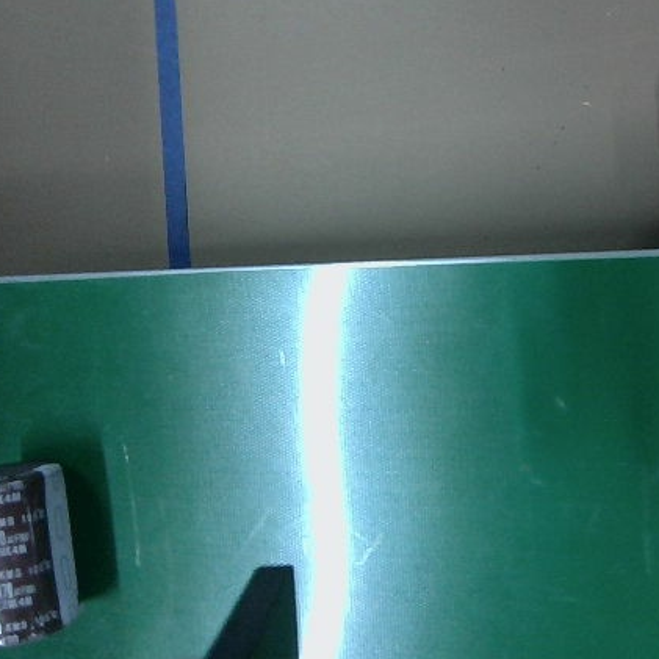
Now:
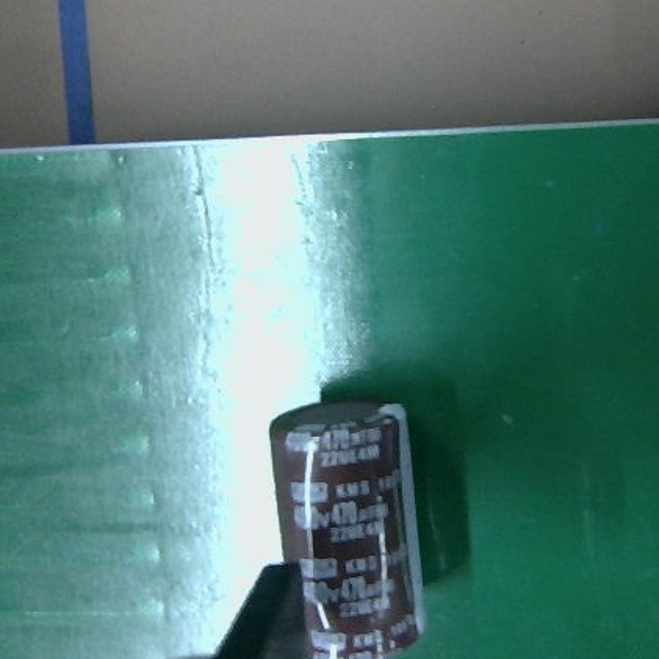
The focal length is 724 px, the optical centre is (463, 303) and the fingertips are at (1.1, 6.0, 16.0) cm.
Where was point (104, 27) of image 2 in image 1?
[198, 159]
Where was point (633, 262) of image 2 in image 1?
[609, 366]
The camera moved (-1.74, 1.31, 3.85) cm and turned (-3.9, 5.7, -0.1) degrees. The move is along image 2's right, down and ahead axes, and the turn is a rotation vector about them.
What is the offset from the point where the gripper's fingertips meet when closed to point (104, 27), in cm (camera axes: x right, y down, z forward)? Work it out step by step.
Match in image 1: (198, 159)
Lens distortion: small
Without the rotation = (198, 159) rotated by (3.9, -5.7, 0.1) degrees = (108, 99)
Parallax in y = 99 - 27 = 72 px
Pixels from centre = 99 - 303 = -204 px
Depth = (focal length · move down - pixels from centre · move ahead) / parallax = (724 · 1.31 - (-204) · 3.85) / 72 = (948.44 - (-785.4)) / 72 = 1733.84 / 72 = 24.1 cm
Right of the camera = (x - centre x) · depth / focal length = (104 - 463) · 24.1 / 724 = -12.0 cm
Down from the camera = (y - centre y) · depth / focal length = (27 - 303) · 24.1 / 724 = -9.2 cm
Offset = (right, down, depth) - fingertips = (-12.0, -9.2, 24.1) - (1.1, 6.0, 16.0) = (-13.1, -15.2, 8.1) cm
Would closing now pinch that exact spot? no
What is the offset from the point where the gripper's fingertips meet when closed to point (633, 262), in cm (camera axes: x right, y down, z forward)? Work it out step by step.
Match in image 1: (609, 366)
Lens distortion: small
Without the rotation = (609, 366) rotated by (3.9, -5.7, 0.1) degrees = (535, 316)
Parallax in x = 535 - 633 = -98 px
Pixels from centre = 535 - 463 = 72 px
Depth = (focal length · move right - pixels from centre · move ahead) / parallax = (724 · (-1.74) - 72 · 3.85) / (-98) = (-1259.76 - 277.2) / (-98) = -1536.96 / (-98) = 15.7 cm
Right of the camera = (x - centre x) · depth / focal length = (633 - 463) · 15.7 / 724 = 3.7 cm
Down from the camera = (y - centre y) · depth / focal length = (262 - 303) · 15.7 / 724 = -0.9 cm
Offset = (right, down, depth) - fingertips = (3.7, -0.9, 15.7) - (1.1, 6.0, 16.0) = (2.6, -6.9, -0.3) cm
Would closing now pinch that exact spot? no
